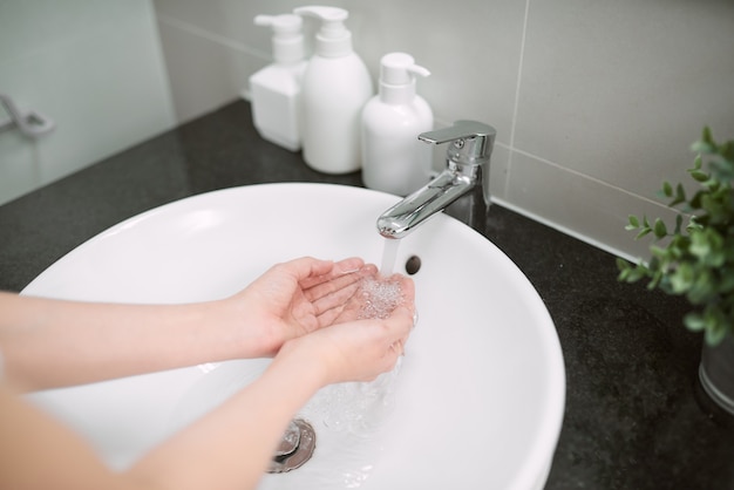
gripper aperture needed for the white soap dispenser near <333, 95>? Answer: 0.078 m
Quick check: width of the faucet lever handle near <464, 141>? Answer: 0.041 m
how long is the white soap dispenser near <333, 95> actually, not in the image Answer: 0.182 m
